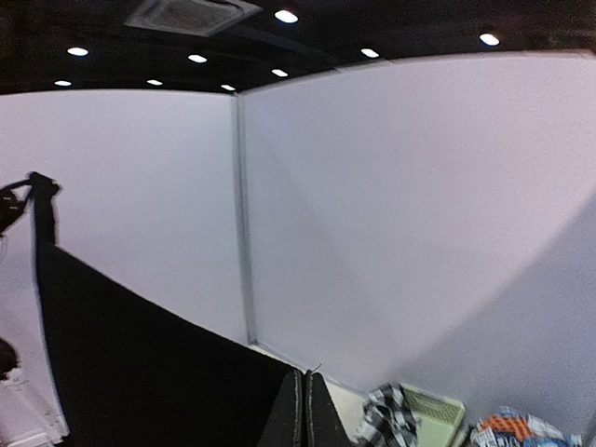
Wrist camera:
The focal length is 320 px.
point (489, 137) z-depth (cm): 55.6
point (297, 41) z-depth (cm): 330.8
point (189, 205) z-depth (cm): 95.3
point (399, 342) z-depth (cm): 78.0
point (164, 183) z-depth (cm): 87.7
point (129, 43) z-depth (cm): 283.4
